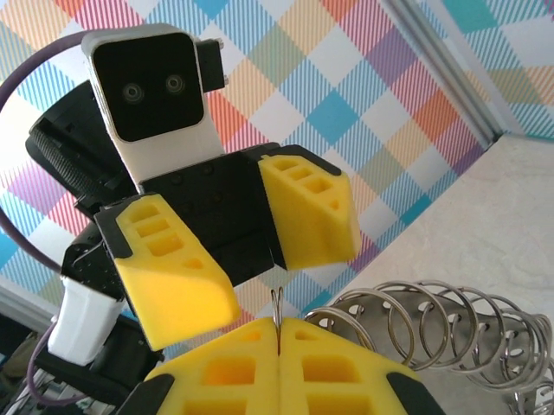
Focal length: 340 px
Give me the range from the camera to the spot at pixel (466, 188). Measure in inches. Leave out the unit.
28.6
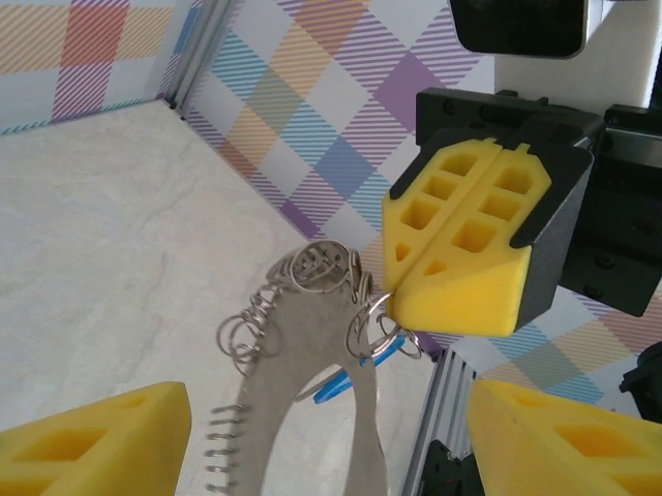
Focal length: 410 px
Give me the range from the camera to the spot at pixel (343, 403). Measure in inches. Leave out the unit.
23.1
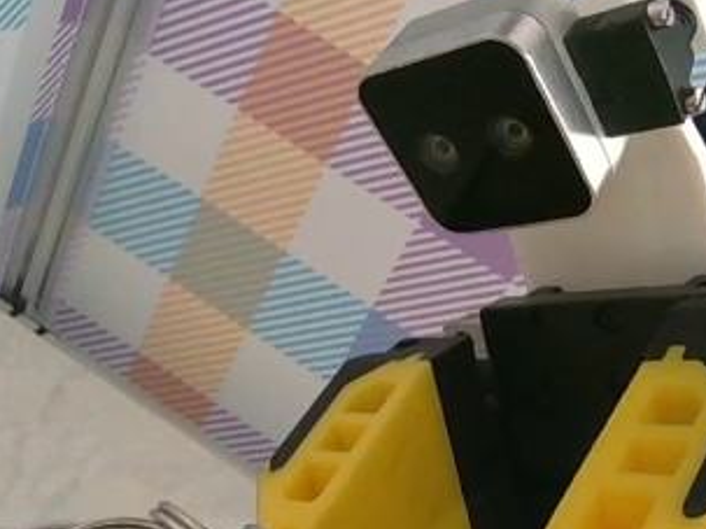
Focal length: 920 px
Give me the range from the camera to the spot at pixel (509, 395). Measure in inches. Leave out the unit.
8.1
